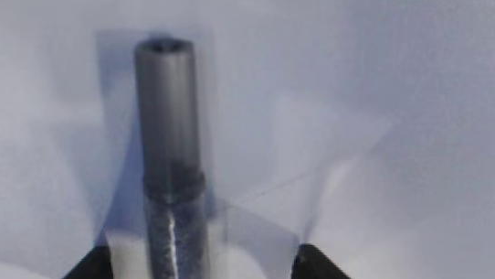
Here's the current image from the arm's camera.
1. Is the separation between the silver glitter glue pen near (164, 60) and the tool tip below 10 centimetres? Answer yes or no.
yes
